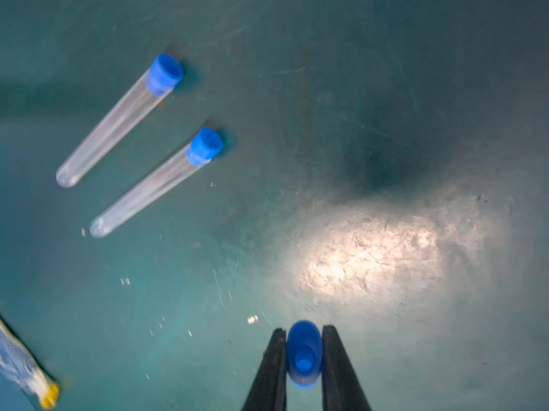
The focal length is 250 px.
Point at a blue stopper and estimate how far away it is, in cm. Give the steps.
Pixel: (165, 75)
Edge pixels: (150, 90), (176, 59)
Size in the image = sqrt((176 - 150)^2 + (90 - 59)^2) = 40 px
Physical size ≈ 2.5 cm
Depth = focal length * physical size / size in the image = 250 * 2.5 / 40 = 15.6 cm
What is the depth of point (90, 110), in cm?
18.7
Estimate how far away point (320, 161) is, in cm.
13.9
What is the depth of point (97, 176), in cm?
20.5
